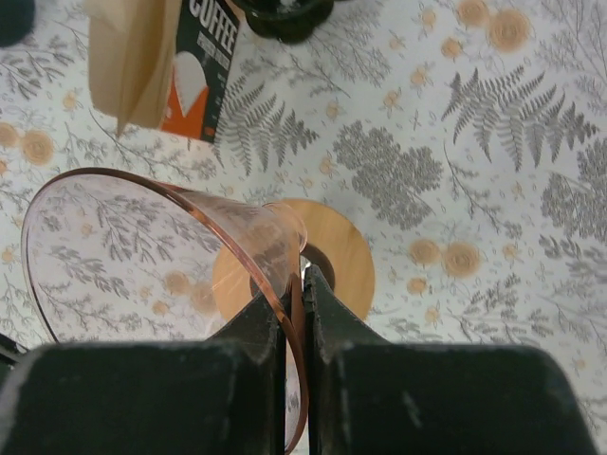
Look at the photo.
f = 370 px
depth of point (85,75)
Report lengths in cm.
40.9cm

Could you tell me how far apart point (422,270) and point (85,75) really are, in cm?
43.2cm

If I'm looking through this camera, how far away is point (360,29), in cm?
38.2cm

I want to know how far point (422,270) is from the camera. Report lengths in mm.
410mm

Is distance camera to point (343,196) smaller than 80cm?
Yes

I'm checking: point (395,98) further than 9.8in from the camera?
Yes

